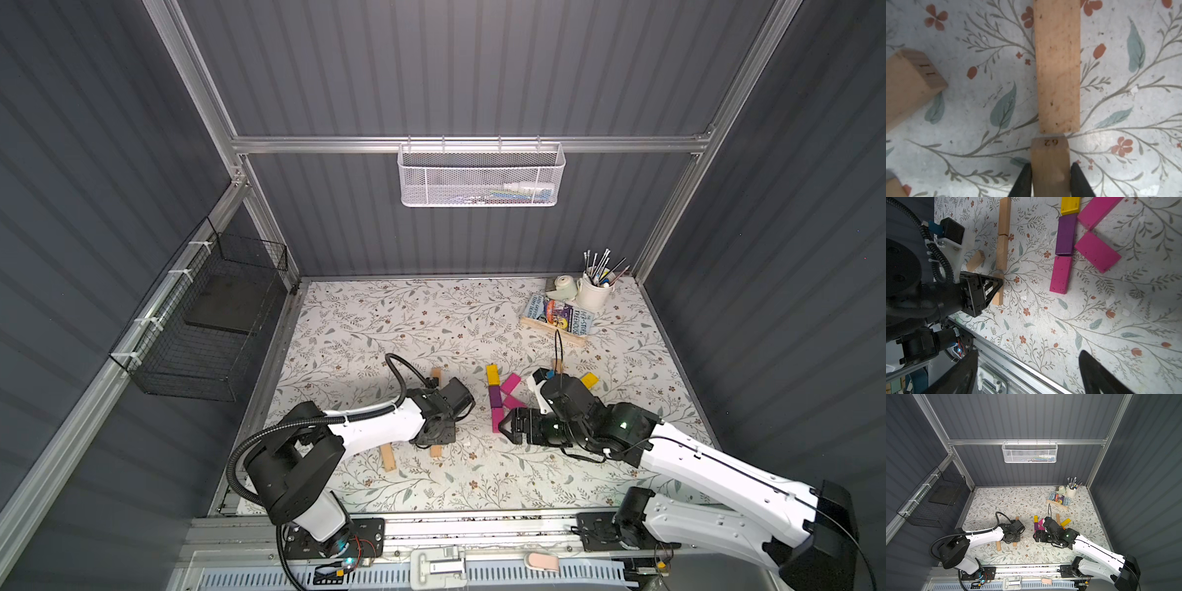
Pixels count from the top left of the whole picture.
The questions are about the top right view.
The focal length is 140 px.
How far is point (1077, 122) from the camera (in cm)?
8.2
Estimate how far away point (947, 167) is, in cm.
10.0
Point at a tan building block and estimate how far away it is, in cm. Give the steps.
Position in the image: (1050, 178)
Edges: (1032, 177), (1070, 175)
Size in the image = √((1070 − 1032)² + (177 − 175)²) = 38 px
Actual size ≈ 2.2 cm
Depth = focal length × actual size ÷ size in the image = 140 × 2.2 ÷ 38 = 8.1 cm
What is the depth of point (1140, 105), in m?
0.096
